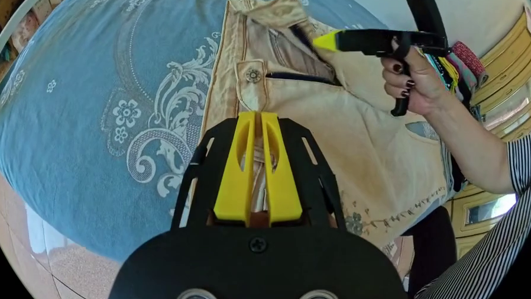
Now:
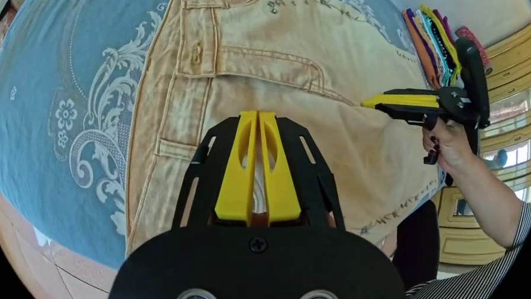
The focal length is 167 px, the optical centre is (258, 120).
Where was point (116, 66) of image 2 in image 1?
[182, 77]
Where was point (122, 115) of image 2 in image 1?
[191, 118]
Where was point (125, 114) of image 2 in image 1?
[193, 117]
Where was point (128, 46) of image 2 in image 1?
[191, 63]
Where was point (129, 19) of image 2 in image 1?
[189, 41]
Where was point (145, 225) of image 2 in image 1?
hidden
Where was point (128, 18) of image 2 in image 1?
[187, 39]
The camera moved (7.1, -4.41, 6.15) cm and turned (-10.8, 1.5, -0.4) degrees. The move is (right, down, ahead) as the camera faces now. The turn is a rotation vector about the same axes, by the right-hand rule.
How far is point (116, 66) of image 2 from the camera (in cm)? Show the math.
Match in image 1: (182, 77)
Lens distortion: too large to triangulate
Estimated depth: about 18.4 cm
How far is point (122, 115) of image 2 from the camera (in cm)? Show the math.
Match in image 1: (191, 118)
Lens distortion: too large to triangulate
Estimated depth: about 17.9 cm
